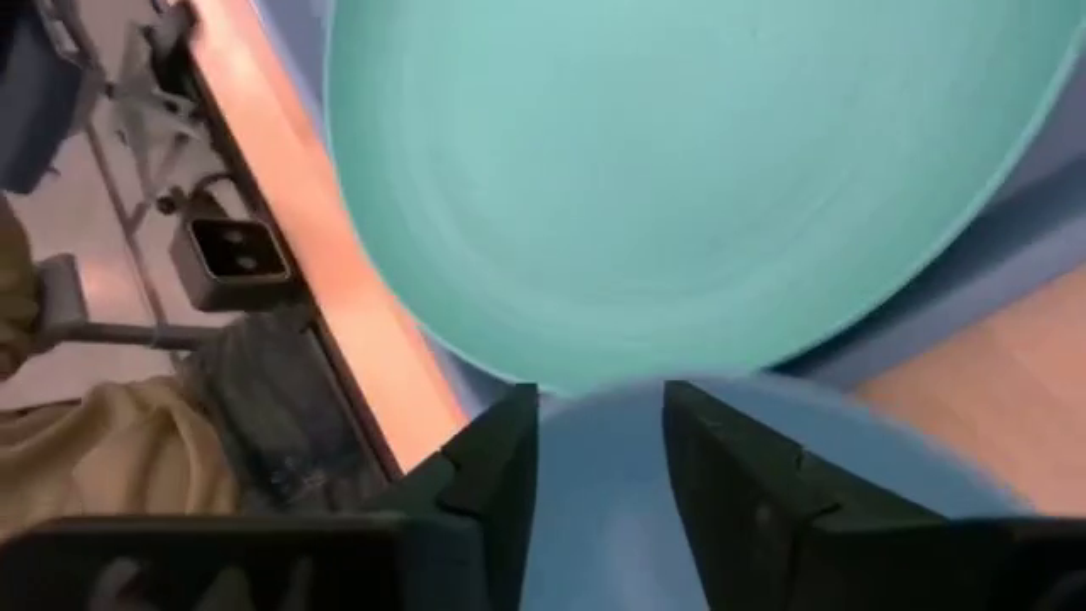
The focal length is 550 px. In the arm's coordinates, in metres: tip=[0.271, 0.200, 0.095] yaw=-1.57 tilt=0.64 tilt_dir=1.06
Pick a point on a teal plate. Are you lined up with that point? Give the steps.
Teal plate: pixel (657, 179)
Spot straight below the gripper: (702, 357)
Gap right in the image ≈ -0.024 m
Gap up in the image ≈ 0.059 m
Image right, in the arm's axes = (cos(yaw), sin(yaw)) = (cos(-1.57), sin(-1.57)) = (0.001, -1.000)
Image up, in the arm's axes = (-sin(yaw), cos(yaw)) = (1.000, 0.001)
Move = gap right · image right + gap up · image up = -0.024 · (0.001, -1.000) + 0.059 · (1.000, 0.001) = (0.059, 0.024) m
Target = tip + move = (0.271, 0.200) + (0.059, 0.024) = (0.330, 0.224) m
Length of the move = √(0.059² + 0.024²) = 0.064 m
Lined up (within 0.02 m)? 0.064 ≥ 0.02, so no
